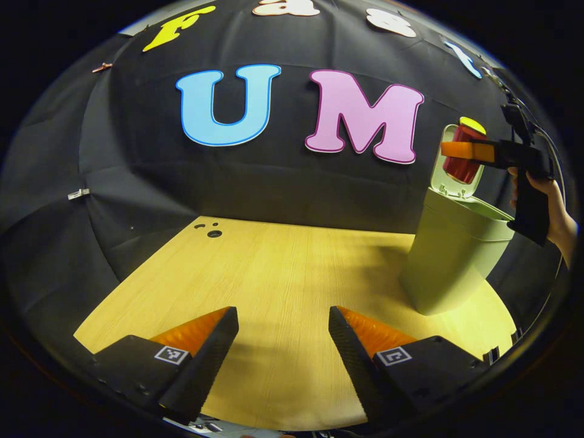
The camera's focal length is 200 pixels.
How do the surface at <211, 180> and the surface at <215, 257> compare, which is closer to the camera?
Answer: The surface at <215, 257>
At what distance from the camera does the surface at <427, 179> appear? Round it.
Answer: 21 inches
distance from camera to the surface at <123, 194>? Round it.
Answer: 21 inches
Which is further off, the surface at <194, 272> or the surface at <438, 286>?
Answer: The surface at <194, 272>
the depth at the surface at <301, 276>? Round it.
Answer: 19 inches
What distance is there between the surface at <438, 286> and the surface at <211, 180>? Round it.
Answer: 29 inches
